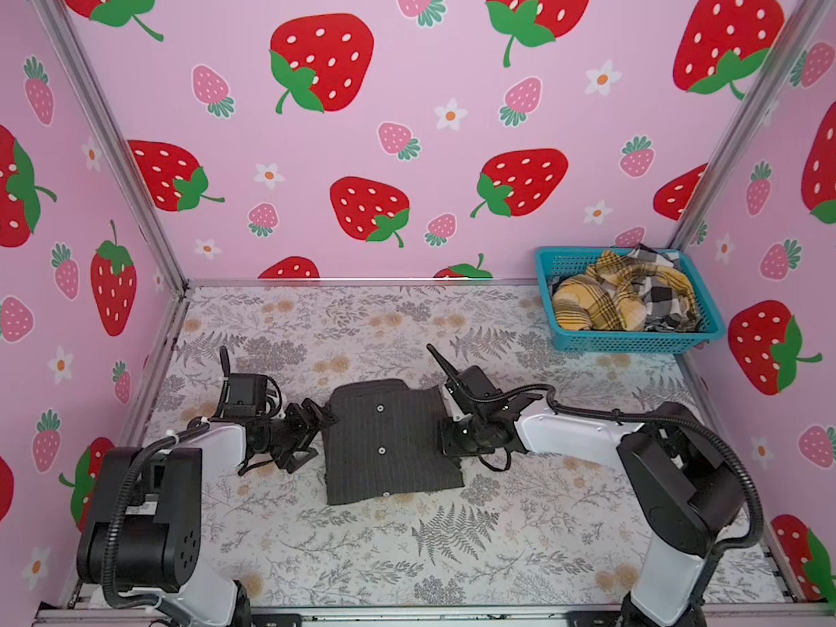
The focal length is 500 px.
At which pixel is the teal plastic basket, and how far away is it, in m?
(554, 263), 1.179 m
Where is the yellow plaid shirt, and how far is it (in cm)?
(611, 293), 108.1 cm
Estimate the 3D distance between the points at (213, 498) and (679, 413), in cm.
75.3
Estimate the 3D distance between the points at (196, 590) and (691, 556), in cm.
52.3
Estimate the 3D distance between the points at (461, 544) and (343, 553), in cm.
20.1
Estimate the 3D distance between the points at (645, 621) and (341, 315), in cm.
80.1
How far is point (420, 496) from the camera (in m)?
0.90
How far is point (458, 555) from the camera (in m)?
0.83
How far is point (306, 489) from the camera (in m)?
0.91
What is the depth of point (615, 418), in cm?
57.1
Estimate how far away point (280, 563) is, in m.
0.83
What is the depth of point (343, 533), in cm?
86.1
